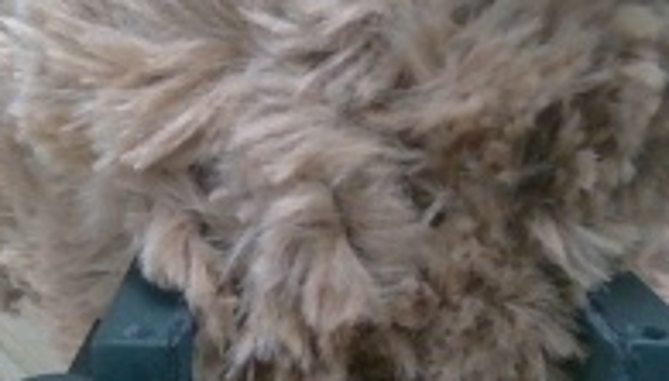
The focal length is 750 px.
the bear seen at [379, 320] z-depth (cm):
8
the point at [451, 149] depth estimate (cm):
8
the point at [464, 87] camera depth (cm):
7
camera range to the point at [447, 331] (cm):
8
